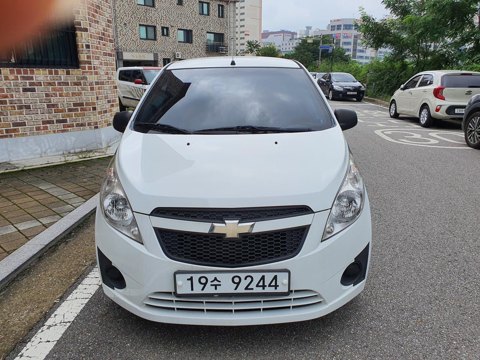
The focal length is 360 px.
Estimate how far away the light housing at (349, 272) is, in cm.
183.9
